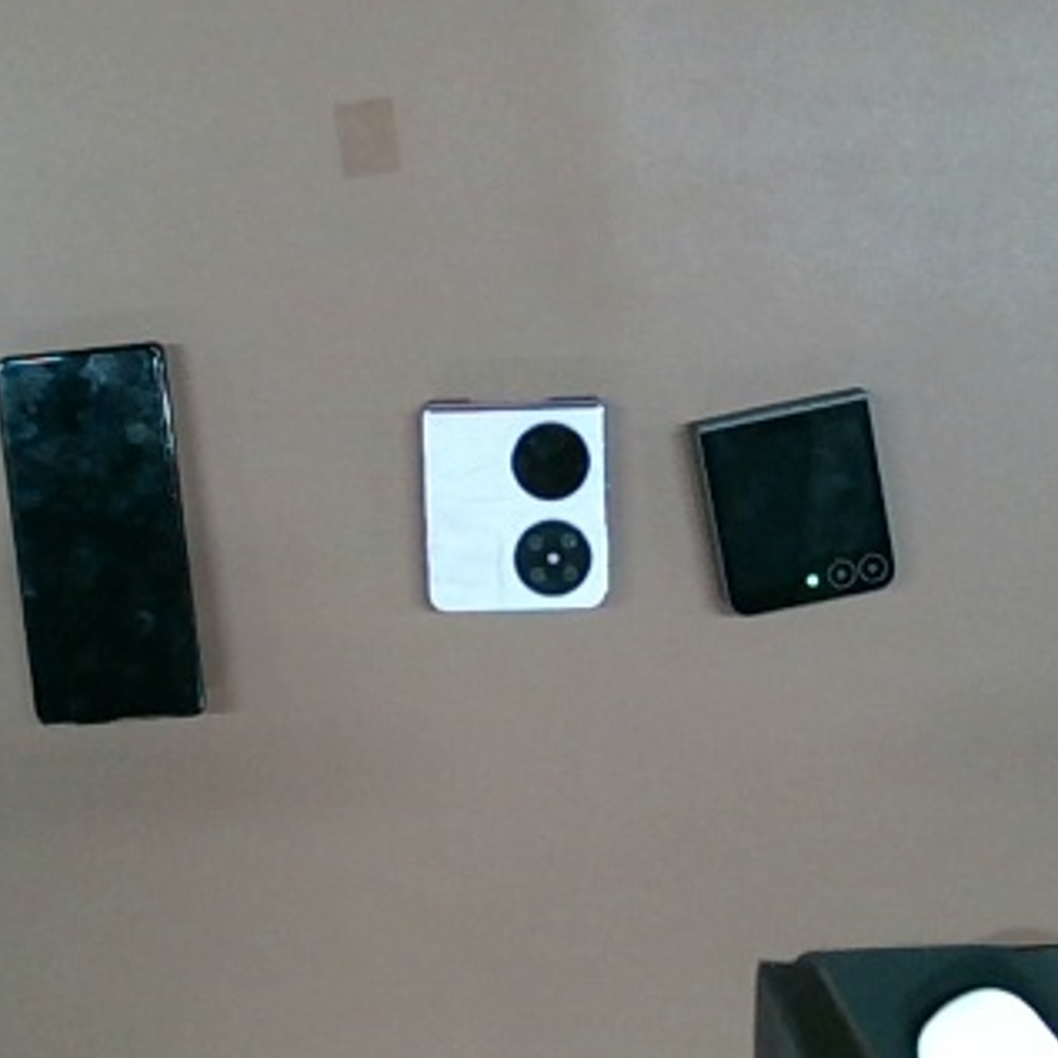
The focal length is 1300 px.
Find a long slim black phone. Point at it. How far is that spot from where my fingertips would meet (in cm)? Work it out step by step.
Where the fingertips would meet: pixel (379, 991), depth ≈ 16.4 cm
Long slim black phone: pixel (85, 418), depth ≈ 53.1 cm
Ahead = object depth − fingertip depth = 53.1 − 16.4 = 36.7 cm
Right of the fingertips ≈ -14.4 cm
Down from the fingertips ≈ -9.6 cm
Distance = √(ahead² + right² + down²) = √(36.7² + (-14.4)² + (-9.6)²) = 40.6 cm
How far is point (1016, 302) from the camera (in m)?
0.531
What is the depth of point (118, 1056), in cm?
57.0
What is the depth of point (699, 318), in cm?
53.3
